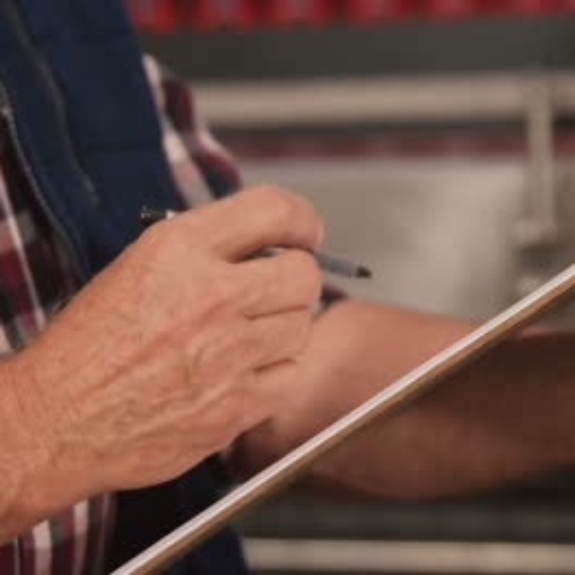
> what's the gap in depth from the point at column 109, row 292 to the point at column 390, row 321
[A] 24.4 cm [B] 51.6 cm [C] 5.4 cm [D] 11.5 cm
[A]
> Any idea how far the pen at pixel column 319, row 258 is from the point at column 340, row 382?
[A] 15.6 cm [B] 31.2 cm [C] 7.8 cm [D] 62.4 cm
[A]
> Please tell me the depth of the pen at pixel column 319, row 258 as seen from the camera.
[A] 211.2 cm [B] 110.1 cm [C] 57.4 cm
[B]
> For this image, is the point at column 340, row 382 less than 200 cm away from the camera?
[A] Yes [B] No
[A]
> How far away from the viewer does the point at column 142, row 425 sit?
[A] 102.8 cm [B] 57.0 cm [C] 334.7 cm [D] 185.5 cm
[A]
